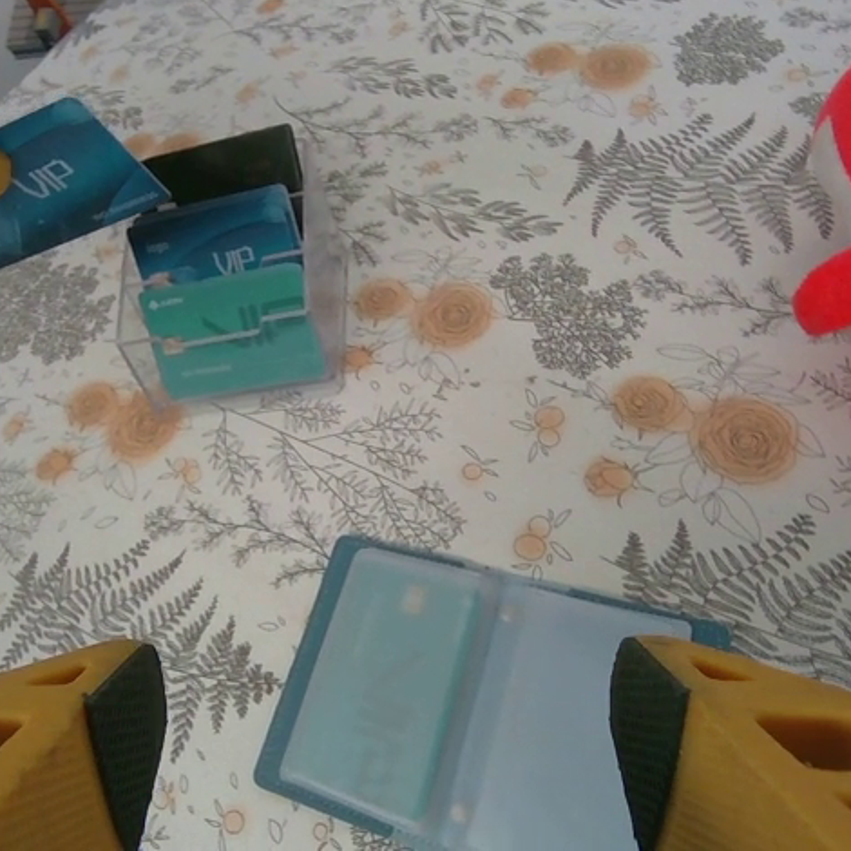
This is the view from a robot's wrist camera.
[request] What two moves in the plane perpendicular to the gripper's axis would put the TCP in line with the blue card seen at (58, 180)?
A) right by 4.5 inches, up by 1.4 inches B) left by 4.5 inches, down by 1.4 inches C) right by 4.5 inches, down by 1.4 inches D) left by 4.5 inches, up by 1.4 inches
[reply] D)
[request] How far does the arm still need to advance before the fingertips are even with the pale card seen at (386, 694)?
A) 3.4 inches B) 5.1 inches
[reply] B)
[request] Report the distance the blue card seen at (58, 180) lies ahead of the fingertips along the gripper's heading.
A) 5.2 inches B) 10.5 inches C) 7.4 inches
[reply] C)
